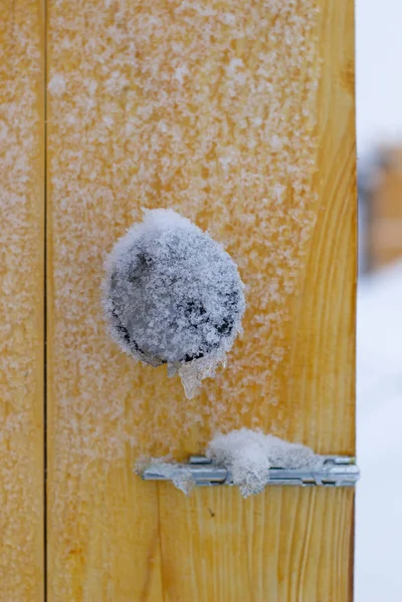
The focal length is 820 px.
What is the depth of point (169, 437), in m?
0.391
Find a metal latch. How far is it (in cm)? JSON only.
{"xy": [277, 476], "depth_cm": 38.8}
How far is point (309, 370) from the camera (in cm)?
38.9
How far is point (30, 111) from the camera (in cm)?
38.7
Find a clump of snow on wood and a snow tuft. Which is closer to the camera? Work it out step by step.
Clump of snow on wood: at (174, 297), depth ~ 34.3 cm
Snow tuft: at (257, 457), depth ~ 38.1 cm
Depths: 34.3 < 38.1
Answer: clump of snow on wood
